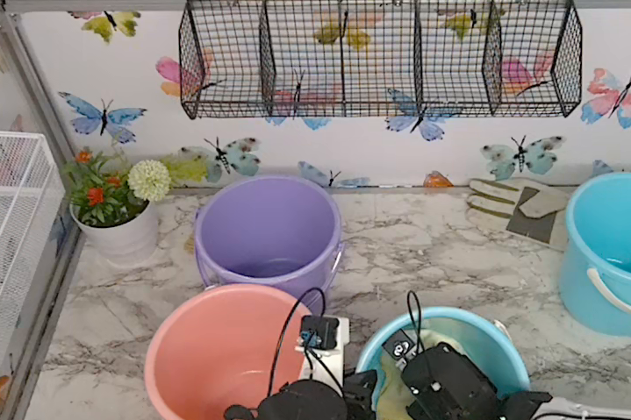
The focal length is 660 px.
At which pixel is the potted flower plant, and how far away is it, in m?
(111, 205), 1.020 m
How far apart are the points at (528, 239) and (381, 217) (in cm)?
26.4
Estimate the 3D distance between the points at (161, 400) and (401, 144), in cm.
63.2
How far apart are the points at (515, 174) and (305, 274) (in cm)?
54.5
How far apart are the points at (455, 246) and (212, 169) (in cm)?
47.4
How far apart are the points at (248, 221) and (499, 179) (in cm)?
52.7
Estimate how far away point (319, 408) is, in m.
0.56
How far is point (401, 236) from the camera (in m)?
1.17
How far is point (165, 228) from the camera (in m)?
1.18
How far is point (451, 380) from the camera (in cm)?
67.5
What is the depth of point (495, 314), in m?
1.06
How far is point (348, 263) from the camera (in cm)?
113.7
